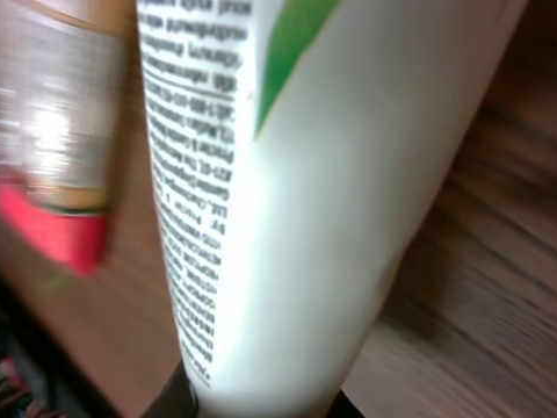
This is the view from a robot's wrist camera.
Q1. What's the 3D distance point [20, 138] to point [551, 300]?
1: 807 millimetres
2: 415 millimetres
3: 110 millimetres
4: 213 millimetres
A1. 4

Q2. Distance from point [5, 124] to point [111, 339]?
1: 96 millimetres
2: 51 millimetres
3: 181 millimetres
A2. 3

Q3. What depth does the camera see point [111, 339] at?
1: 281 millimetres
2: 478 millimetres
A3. 1

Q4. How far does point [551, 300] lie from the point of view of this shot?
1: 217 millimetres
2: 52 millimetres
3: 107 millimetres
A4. 3

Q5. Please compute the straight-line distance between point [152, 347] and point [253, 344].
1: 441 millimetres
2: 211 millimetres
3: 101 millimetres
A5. 2

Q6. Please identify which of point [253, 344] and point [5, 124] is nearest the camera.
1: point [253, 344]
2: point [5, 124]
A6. 1

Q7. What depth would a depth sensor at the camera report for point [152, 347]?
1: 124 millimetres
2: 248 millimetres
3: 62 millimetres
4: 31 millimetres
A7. 2

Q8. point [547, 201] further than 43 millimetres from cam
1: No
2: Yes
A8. 2

